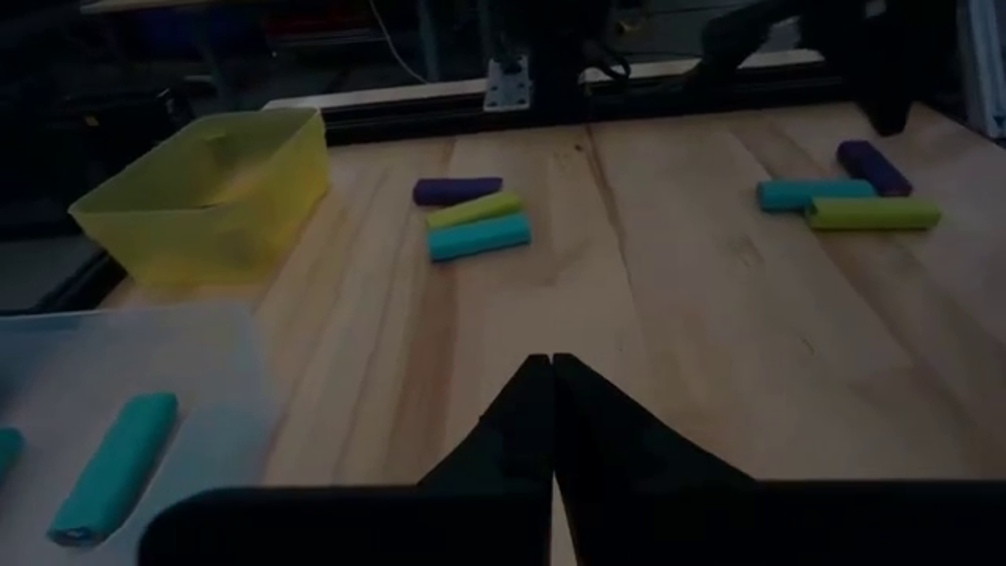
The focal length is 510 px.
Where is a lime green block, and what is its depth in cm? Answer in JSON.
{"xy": [497, 205], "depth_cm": 39.9}
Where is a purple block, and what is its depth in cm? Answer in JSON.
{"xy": [437, 191], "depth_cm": 43.4}
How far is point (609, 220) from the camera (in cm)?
39.8
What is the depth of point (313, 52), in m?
3.278
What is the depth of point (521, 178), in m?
0.466
